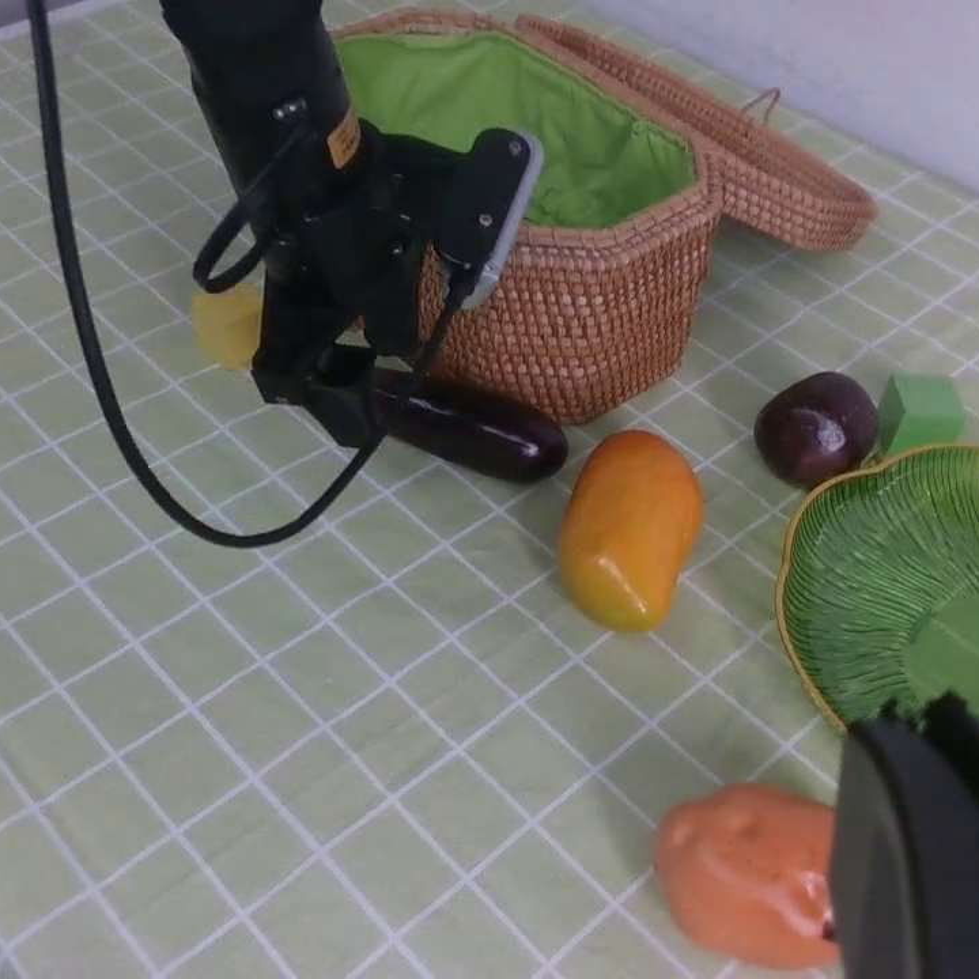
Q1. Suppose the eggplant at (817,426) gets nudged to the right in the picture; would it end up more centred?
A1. No.

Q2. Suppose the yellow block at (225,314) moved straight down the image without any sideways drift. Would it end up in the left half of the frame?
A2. Yes.

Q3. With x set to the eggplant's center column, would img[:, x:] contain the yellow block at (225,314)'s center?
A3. No.

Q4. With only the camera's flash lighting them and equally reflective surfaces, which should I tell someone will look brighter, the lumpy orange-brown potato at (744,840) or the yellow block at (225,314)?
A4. The lumpy orange-brown potato.

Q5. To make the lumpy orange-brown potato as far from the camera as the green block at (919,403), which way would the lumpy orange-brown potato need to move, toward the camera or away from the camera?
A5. Away from the camera.

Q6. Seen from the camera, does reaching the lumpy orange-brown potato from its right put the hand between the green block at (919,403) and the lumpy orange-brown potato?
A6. Yes.

